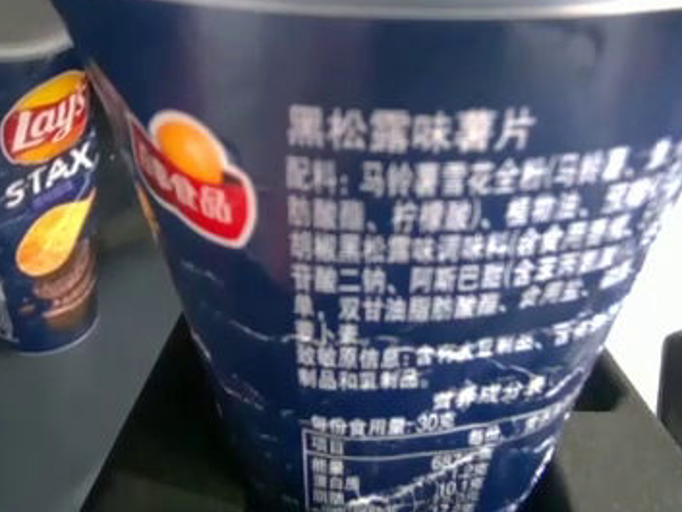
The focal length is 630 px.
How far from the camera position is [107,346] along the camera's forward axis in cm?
38.9

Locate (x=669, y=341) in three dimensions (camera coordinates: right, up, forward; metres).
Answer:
(0.287, -0.074, 0.561)

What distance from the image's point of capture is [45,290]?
341 mm

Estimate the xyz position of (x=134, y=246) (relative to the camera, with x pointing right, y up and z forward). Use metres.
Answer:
(-0.148, 0.007, 0.456)

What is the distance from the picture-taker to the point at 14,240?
1.015 ft

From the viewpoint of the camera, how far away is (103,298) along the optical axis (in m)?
0.416

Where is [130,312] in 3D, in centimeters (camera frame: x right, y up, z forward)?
(-13.7, -3.7, 41.3)

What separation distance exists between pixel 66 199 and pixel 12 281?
53 millimetres

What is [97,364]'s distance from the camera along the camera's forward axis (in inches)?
14.90

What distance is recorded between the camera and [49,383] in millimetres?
362

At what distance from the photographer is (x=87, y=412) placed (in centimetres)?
35.4

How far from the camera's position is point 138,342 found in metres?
0.397

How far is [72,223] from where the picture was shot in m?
0.331
